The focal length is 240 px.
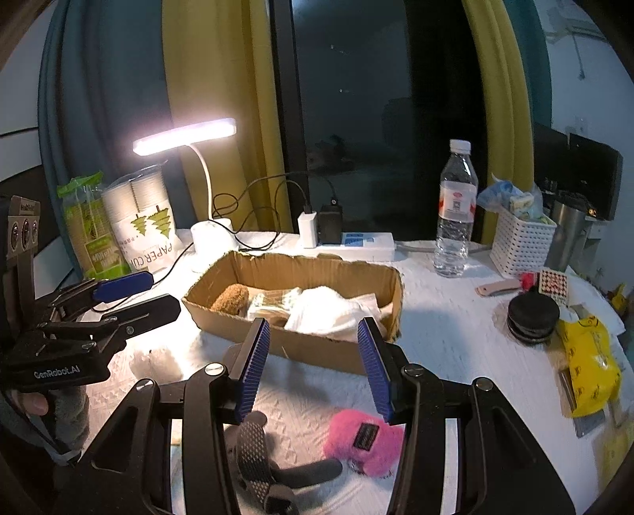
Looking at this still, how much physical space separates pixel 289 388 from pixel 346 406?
64 millimetres

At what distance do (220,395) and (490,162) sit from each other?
101.4cm

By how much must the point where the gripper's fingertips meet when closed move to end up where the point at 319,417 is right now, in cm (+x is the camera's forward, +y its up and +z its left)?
(7.7, -12.1, -0.4)

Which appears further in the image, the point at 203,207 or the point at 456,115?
the point at 456,115

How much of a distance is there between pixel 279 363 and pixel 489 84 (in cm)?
103.4

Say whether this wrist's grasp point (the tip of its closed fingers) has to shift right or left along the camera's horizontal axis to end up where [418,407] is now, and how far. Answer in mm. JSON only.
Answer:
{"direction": "right", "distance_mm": 30}

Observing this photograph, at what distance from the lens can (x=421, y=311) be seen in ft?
1.036

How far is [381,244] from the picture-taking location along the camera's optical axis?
446 mm

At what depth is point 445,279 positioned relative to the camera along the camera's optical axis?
372 millimetres

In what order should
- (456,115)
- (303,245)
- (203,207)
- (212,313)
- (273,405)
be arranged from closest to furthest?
(273,405), (212,313), (303,245), (203,207), (456,115)

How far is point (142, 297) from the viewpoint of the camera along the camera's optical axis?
15.18 inches

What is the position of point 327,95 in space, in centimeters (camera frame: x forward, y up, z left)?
(68.8, 55.1, -4.7)

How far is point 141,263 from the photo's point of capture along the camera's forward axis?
428 mm

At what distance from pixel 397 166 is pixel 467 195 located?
0.571 metres

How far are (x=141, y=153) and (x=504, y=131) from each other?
3.435 feet

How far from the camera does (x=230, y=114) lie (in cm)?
51.0

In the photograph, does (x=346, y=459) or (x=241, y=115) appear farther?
(x=241, y=115)

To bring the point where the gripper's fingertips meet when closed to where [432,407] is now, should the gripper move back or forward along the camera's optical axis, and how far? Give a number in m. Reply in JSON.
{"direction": "back", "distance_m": 0.072}

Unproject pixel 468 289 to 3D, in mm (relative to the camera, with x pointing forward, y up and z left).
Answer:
(338, -50, -252)

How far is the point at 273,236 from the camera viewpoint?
1.809 ft

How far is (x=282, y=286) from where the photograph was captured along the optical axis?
1.218ft

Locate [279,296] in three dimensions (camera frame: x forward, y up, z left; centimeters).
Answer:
(31.8, -4.9, 4.5)

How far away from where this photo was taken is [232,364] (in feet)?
0.275

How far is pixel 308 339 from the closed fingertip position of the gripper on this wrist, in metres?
0.102

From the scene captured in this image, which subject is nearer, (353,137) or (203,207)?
(203,207)

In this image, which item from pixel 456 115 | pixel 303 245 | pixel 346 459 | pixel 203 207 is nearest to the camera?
pixel 346 459

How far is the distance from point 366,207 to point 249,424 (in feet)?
2.753
